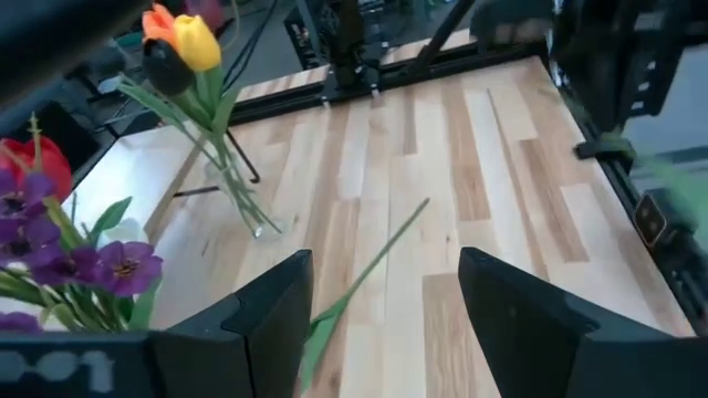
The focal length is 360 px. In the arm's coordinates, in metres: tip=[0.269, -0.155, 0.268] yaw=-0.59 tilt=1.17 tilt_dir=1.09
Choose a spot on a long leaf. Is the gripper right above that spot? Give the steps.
Long leaf: at (323, 325)
Going straight down, the gripper lands: below the picture
Offset right in the picture ≈ -0.123 m
Offset up in the picture ≈ 0.137 m
Picture right, in the arm's axes = (cos(yaw), sin(yaw)) = (cos(-0.59), sin(-0.59)) = (0.831, -0.556)
Picture up, in the arm's axes = (-sin(yaw), cos(yaw)) = (0.556, 0.831)
Move = offset right · picture right + offset up · picture up = -0.123 · (0.831, -0.556) + 0.137 · (0.556, 0.831) = (-0.026, 0.182) m
Target = tip + move = (0.269, -0.155) + (-0.026, 0.182) = (0.243, 0.027) m
Length of the move = √((-0.026)² + 0.182²) = 0.184 m
Lined up (within 0.02 m)? 0.184 ≥ 0.02, so no
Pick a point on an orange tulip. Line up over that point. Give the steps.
Orange tulip: at (158, 20)
Going straight down, the gripper lands: below the picture
Offset right in the picture ≈ -0.181 m
Offset up in the picture ≈ 0.271 m
Picture right, in the arm's axes = (cos(yaw), sin(yaw)) = (cos(-0.59), sin(-0.59)) = (0.831, -0.556)
Picture up, in the arm's axes = (-sin(yaw), cos(yaw)) = (0.556, 0.831)
Move = offset right · picture right + offset up · picture up = -0.181 · (0.831, -0.556) + 0.271 · (0.556, 0.831) = (0.000, 0.326) m
Target = tip + move = (0.269, -0.155) + (0.000, 0.326) = (0.269, 0.171) m
Length of the move = √(0.000² + 0.326²) = 0.326 m
Already lined up (within 0.02 m)? 0.326 ≥ 0.02, so no
